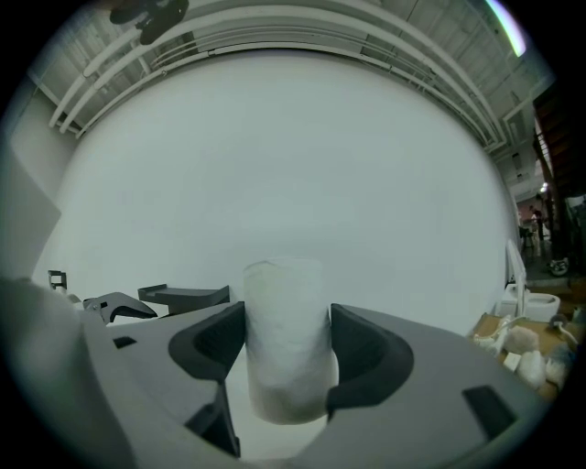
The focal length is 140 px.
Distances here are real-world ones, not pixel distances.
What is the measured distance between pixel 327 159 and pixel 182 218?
1.343 feet

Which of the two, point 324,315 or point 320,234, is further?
point 320,234

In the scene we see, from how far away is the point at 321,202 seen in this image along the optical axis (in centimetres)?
32.4

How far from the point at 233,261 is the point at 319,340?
250 mm

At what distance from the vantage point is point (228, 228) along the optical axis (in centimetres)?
29.5

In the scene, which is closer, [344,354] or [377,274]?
[344,354]

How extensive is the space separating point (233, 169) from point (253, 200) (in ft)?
0.355

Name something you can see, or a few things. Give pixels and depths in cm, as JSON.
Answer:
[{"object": "new roll", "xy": [286, 340], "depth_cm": 7.4}]

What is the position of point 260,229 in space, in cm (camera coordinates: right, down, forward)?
(-7.0, -1.2, 30.0)

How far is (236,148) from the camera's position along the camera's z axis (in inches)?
13.24

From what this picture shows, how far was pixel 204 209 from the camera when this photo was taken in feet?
0.978

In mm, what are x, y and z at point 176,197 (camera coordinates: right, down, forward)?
(-307, -100, 297)

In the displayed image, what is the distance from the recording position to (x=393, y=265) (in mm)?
309

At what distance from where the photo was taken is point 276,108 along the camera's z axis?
0.383 meters

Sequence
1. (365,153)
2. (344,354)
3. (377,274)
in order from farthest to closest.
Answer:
(365,153) > (377,274) > (344,354)

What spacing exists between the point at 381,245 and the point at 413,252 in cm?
12.2

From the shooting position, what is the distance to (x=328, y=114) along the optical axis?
39.6 centimetres

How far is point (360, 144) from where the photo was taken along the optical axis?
1.234 feet
